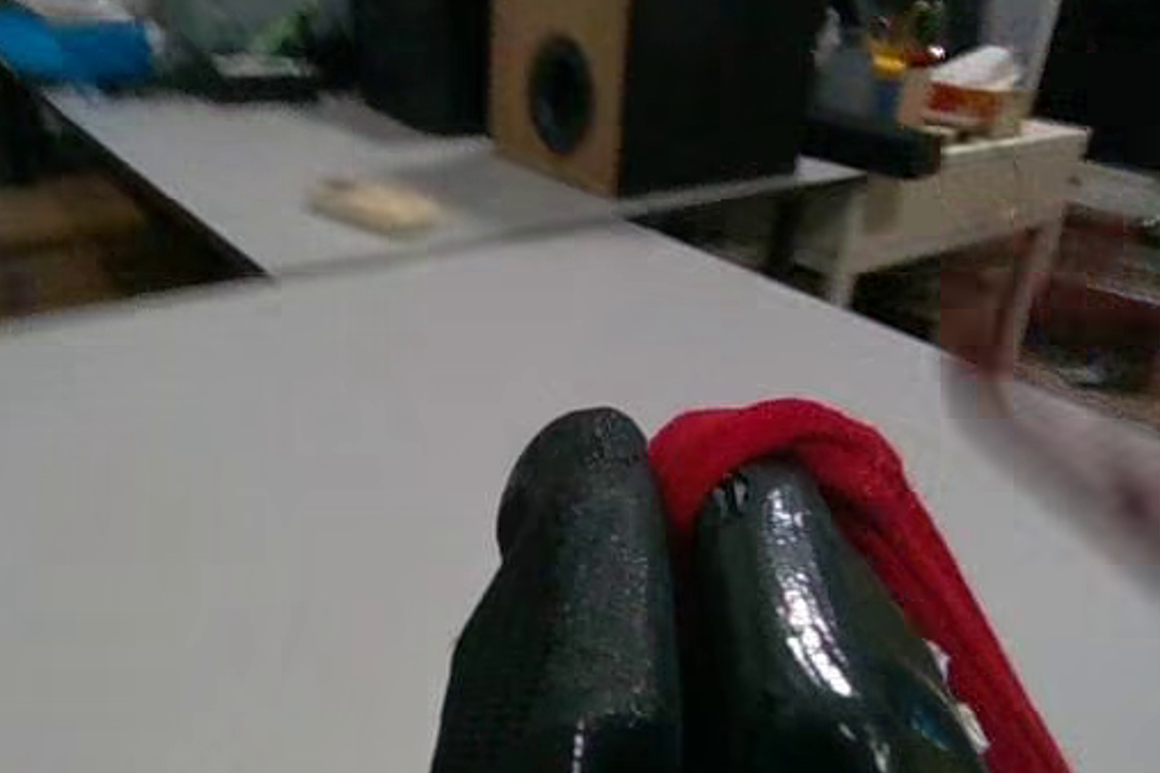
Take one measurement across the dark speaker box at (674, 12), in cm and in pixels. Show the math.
Actual size: about 32.3 cm
Endpoints: (496, 7), (820, 17)
Size in the image = sqrt((820 - 496)^2 + (17 - 7)^2) = 324 px
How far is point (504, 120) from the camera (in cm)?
97.6
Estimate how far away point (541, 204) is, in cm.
83.9
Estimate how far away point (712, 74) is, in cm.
87.8
